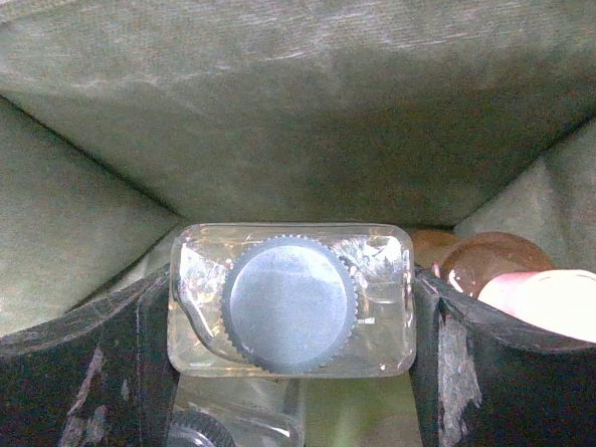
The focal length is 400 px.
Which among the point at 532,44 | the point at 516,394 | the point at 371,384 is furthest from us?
the point at 371,384

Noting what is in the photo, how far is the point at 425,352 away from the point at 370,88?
8.0cm

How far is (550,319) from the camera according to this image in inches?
3.98

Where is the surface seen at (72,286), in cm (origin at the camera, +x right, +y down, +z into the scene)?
(-12.3, 3.5, 22.0)

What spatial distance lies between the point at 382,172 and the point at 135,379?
0.15m

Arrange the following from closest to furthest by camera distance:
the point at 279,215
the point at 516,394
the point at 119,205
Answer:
the point at 516,394 → the point at 119,205 → the point at 279,215

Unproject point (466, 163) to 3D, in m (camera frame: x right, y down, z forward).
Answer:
(0.077, -0.028, 0.177)

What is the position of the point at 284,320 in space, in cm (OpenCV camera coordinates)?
(-0.3, 2.4, 9.8)

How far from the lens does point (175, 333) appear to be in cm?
11.1

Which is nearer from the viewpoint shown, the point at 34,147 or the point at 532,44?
the point at 532,44

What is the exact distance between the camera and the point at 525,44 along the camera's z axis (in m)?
0.10

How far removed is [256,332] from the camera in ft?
0.32

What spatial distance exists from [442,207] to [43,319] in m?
0.23

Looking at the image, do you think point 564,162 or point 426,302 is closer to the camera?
point 426,302

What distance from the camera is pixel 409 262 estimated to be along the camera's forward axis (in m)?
0.12

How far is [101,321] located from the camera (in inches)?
3.21

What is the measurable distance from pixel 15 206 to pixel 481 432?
0.19 metres

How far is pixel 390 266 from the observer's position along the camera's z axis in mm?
113

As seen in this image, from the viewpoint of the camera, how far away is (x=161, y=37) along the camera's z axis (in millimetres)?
97

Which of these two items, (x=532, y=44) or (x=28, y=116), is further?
(x=28, y=116)

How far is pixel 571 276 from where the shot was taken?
10.3 centimetres

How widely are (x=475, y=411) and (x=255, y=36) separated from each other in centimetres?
9.8

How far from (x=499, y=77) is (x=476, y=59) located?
1.1 cm
